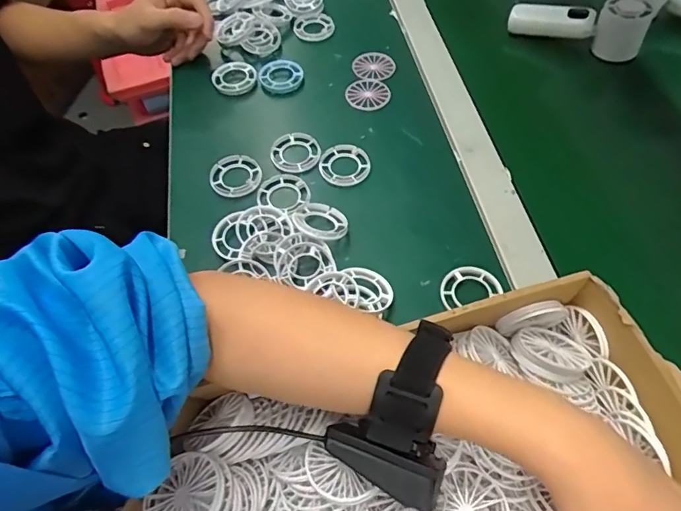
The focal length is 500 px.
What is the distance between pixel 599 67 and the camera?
0.656 m

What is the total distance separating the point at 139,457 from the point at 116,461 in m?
0.011

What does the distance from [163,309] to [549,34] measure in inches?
23.11

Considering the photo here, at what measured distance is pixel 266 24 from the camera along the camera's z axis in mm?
629

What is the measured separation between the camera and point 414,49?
24.44 inches

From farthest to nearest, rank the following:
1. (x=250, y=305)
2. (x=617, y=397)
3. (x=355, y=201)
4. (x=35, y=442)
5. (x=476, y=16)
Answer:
(x=476, y=16), (x=355, y=201), (x=617, y=397), (x=250, y=305), (x=35, y=442)

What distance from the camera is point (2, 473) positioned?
21.7 cm

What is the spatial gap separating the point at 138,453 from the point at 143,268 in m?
0.090

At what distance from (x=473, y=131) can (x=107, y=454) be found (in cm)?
45.5

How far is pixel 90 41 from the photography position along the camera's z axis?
614mm

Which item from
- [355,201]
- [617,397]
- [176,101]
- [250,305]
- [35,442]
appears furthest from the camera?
[176,101]

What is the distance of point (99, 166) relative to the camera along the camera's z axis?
2.393ft

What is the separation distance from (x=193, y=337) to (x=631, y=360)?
28.1cm

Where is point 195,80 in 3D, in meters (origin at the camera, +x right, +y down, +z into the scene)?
(-0.172, -0.209, 0.590)

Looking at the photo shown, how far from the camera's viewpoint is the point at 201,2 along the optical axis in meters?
0.557

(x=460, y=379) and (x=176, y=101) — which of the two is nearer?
(x=460, y=379)

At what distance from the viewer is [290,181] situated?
501mm

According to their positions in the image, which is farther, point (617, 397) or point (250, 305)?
point (617, 397)

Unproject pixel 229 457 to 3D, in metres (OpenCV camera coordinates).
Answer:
(-0.073, 0.132, 0.324)

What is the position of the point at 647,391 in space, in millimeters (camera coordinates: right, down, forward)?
(196, 87, 318)

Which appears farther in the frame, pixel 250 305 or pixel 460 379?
pixel 250 305

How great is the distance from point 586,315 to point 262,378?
237 mm

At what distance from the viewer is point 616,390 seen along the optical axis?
1.113 ft
